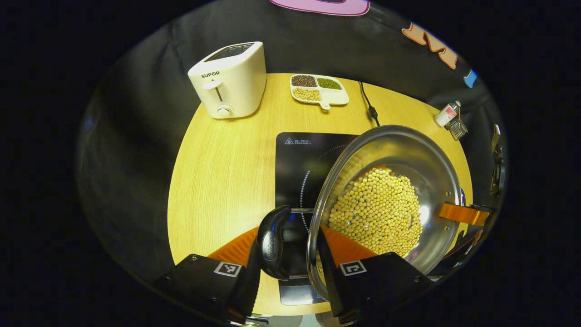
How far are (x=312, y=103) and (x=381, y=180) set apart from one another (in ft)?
0.837

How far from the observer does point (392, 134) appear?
0.465ft

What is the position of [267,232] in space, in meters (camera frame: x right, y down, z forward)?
(-0.021, 0.062, 0.113)

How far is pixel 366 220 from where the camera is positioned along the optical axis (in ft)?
0.552

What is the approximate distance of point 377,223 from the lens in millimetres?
165

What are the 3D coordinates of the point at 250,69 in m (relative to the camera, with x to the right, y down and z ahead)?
(-0.074, -0.202, 0.194)

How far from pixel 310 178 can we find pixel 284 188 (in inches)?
1.54

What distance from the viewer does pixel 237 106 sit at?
10.12 inches

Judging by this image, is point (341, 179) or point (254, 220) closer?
point (341, 179)

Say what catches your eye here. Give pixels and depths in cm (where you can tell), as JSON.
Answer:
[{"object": "black power cord", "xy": [371, 108]}, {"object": "round wooden worktop", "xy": [218, 173], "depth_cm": 24.6}, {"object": "steel pot", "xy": [386, 200], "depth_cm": 17.7}, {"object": "white toaster", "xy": [229, 81], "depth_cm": 19.2}, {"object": "black induction cooktop", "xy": [297, 158], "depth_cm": 21.2}, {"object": "small bottle", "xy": [447, 114]}]

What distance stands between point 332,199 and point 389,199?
0.322 ft

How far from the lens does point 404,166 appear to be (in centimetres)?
18.3

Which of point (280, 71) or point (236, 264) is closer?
point (236, 264)

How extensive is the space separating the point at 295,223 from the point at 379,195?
129mm

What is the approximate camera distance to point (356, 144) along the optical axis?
0.133m

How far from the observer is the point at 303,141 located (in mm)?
223

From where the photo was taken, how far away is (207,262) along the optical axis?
60mm

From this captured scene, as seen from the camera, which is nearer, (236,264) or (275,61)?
(236,264)
